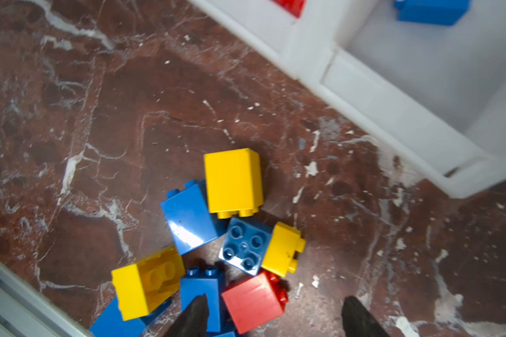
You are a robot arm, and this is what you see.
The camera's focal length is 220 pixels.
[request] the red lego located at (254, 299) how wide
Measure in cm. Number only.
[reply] 4.3
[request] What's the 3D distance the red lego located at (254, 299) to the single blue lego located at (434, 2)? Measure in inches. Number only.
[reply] 8.7
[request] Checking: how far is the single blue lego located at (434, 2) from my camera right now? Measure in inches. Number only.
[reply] 5.5
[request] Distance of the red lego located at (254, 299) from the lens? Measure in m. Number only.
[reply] 0.163
